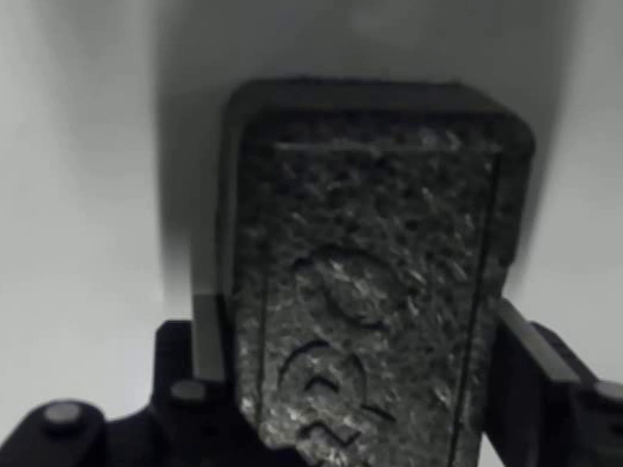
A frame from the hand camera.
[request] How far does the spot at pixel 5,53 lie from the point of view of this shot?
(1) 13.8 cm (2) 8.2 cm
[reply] (1) 13.8 cm
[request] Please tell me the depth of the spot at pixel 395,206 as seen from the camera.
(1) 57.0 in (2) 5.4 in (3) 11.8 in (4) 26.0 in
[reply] (2) 5.4 in
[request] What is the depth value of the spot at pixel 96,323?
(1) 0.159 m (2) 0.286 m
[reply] (1) 0.159 m
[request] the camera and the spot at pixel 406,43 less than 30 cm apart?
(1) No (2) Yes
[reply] (2) Yes
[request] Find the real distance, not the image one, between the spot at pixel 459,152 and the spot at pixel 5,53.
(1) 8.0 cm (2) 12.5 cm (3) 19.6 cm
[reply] (1) 8.0 cm
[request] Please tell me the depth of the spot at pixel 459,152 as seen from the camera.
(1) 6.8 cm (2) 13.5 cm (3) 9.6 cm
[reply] (2) 13.5 cm
